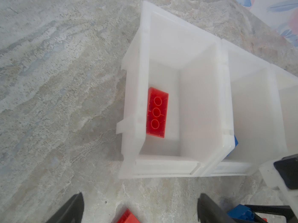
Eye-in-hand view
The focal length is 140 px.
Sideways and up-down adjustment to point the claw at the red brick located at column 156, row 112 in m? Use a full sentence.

To face the red brick located at column 156, row 112 head-on, the hand should translate 0.026 m right and 0.002 m up.

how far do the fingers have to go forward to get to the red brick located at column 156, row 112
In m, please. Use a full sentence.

Counting only the direction the gripper points, the red brick located at column 156, row 112 is ahead of the jaw tips by 0.130 m.

